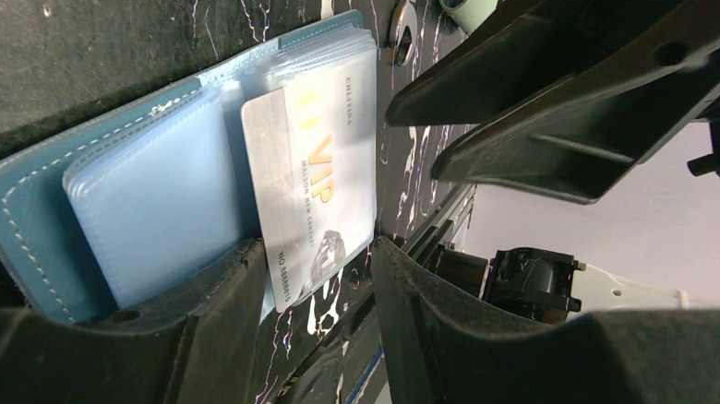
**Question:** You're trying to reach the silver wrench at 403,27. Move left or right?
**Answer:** right

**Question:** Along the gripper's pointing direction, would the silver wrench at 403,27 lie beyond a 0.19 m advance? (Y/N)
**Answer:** N.

